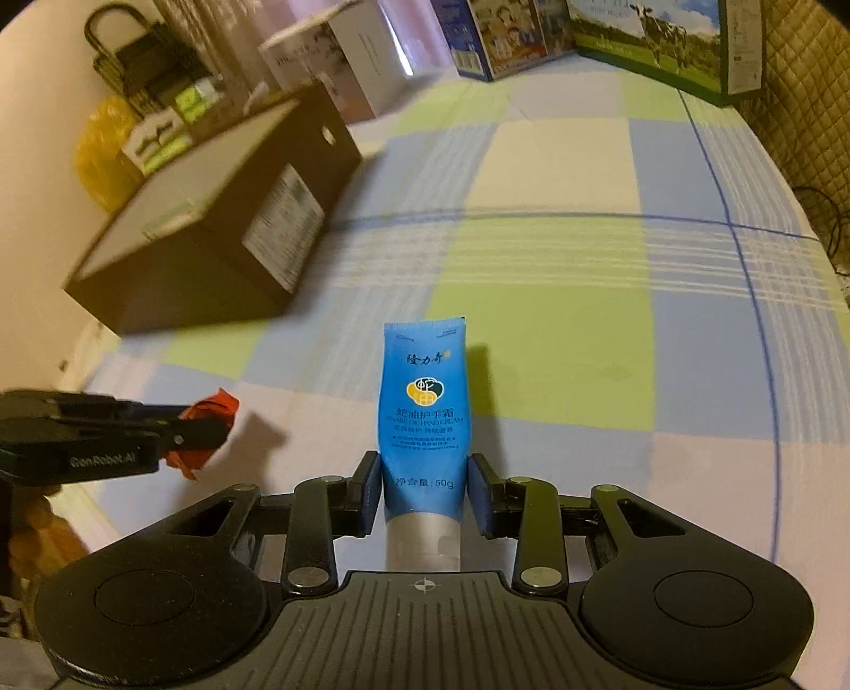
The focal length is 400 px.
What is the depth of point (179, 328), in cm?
36.6
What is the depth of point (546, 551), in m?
0.07
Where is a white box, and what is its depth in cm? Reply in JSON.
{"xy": [340, 58], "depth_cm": 39.5}
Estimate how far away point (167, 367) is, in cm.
34.1
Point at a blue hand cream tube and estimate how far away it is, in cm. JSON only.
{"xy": [422, 403], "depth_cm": 15.0}
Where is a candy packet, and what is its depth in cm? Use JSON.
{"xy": [221, 406], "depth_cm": 20.8}
